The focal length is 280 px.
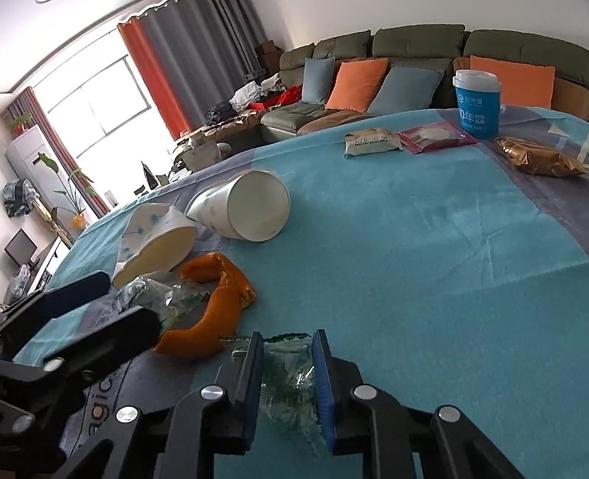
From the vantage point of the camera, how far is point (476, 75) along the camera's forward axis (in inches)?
8.92

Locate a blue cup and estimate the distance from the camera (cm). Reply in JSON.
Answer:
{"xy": [478, 102], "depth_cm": 23.2}

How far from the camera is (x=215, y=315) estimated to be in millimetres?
149

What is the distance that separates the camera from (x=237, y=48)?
3.086 m

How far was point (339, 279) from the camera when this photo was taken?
16.4cm

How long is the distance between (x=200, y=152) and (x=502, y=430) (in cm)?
121.6

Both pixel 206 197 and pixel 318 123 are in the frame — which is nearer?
pixel 206 197

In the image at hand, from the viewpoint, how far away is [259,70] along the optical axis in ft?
10.386

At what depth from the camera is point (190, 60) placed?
292.6 cm

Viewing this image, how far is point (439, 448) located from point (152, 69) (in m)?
3.994

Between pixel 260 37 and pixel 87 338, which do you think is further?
pixel 260 37

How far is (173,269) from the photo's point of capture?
0.230 meters

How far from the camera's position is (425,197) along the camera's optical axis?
0.657ft

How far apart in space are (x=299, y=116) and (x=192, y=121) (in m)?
2.209

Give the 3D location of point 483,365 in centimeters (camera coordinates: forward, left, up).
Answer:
(9.4, -8.5, -5.2)

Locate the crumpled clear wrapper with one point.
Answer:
(290, 379)

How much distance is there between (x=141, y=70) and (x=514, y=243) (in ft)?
13.039

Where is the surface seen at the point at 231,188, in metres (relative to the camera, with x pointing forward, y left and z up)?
(0.189, 0.043, 0.036)

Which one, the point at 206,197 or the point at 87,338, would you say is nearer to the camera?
the point at 87,338
